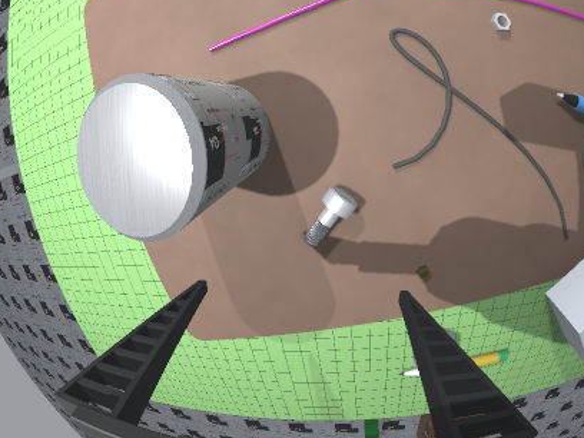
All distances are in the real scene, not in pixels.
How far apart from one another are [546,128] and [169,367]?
463mm

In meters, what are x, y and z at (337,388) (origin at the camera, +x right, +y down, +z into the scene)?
(0.045, 0.186, 0.292)

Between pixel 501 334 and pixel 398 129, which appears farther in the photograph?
pixel 501 334

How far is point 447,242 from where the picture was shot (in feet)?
0.701

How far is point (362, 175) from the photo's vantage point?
0.681 feet

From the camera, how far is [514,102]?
16.6cm

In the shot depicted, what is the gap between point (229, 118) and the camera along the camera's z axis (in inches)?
5.35

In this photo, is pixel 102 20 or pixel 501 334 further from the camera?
pixel 501 334

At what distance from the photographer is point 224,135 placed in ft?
0.415

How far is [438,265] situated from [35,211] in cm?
44.6

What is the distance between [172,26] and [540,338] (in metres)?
0.462

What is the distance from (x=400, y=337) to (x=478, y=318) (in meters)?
0.079

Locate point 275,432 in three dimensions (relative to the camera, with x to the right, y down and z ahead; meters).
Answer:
(-0.173, 1.590, 1.862)

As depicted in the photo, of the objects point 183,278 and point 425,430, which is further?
point 425,430

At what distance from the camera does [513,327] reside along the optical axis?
0.760 ft

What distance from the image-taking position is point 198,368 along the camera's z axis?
316 millimetres

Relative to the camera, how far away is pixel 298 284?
0.814 feet
